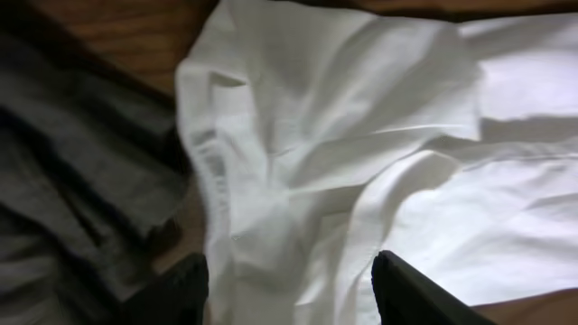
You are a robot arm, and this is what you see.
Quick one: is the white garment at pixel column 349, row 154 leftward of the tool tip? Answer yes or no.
No
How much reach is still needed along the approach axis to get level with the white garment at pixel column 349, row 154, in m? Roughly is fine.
Approx. 0.08 meters
